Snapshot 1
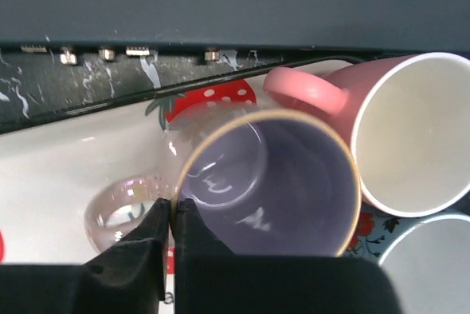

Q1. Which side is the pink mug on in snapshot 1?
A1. right

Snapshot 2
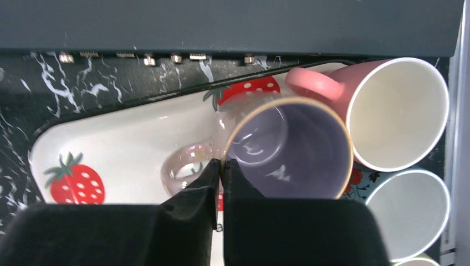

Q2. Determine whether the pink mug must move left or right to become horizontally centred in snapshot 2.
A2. left

